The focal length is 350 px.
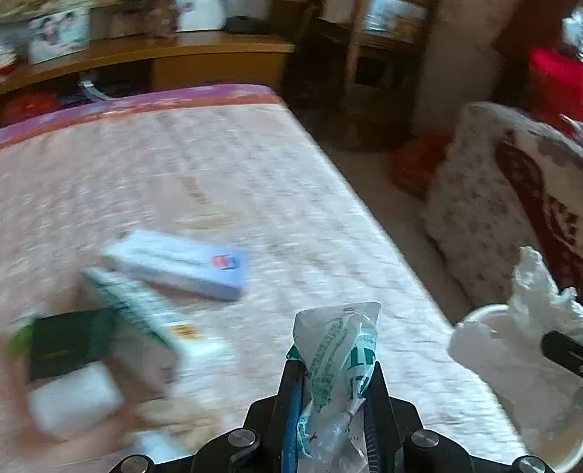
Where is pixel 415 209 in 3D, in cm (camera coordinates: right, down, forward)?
(44.1, -10.3, 120.9)

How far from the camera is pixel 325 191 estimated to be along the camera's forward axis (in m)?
0.432

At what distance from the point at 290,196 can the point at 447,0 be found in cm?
143.5

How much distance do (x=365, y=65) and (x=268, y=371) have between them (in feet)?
4.537

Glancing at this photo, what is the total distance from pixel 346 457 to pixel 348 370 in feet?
0.105

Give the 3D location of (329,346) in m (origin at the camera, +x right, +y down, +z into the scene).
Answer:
(0.011, 0.033, 0.102)

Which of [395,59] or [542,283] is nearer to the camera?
[542,283]

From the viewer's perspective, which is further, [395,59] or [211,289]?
[395,59]

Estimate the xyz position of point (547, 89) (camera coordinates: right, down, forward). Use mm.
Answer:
(696, -453, 742)

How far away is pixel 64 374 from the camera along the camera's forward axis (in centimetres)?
18.1

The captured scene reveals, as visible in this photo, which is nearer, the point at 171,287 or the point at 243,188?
the point at 171,287

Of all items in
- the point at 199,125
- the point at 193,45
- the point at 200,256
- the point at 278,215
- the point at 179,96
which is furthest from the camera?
the point at 193,45

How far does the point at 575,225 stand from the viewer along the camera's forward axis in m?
0.554

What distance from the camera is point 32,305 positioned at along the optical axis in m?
0.256

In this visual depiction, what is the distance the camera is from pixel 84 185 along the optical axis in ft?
1.270

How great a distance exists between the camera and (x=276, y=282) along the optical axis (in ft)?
1.026

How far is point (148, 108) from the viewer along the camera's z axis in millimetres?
564

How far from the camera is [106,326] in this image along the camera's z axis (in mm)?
198

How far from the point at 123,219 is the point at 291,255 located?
0.186 meters

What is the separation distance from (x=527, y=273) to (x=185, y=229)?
30.6cm

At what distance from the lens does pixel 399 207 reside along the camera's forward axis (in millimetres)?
1203

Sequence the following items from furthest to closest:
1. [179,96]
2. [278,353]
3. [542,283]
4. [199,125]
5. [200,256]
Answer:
1. [179,96]
2. [199,125]
3. [200,256]
4. [278,353]
5. [542,283]

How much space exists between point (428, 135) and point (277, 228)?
1161 mm
